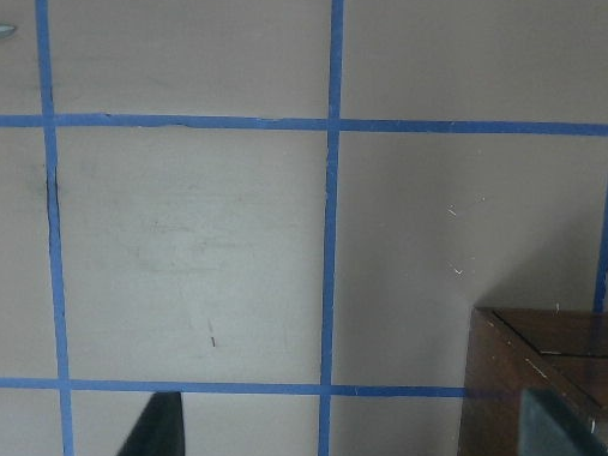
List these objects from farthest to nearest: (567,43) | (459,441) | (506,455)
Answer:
(459,441) → (567,43) → (506,455)

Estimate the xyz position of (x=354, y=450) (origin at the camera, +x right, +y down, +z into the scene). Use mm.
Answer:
(46, 204, 503)

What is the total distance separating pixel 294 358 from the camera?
49.4cm

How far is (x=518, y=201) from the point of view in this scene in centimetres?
47.6

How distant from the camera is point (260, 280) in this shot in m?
0.486

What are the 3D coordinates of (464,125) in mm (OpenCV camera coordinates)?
(135, -86, 468)

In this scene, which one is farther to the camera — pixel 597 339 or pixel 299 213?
pixel 299 213

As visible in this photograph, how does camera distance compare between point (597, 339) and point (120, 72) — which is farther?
point (120, 72)

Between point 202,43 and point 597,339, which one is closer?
point 597,339

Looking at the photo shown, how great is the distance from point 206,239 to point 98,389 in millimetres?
171

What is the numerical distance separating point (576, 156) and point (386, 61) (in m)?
0.180

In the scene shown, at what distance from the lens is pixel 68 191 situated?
0.481 m

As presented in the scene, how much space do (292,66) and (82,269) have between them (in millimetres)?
253

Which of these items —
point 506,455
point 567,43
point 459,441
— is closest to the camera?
point 506,455

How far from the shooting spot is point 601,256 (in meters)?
0.480

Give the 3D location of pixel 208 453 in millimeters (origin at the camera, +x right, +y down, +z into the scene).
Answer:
(-88, 207, 505)

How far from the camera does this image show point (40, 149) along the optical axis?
0.477 m

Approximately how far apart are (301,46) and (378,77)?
69 millimetres

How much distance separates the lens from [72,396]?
1.645 feet

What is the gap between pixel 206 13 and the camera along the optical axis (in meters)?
0.463

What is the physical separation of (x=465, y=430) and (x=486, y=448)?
0.165ft

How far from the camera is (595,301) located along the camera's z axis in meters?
0.486

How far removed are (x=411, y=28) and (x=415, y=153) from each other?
0.102m
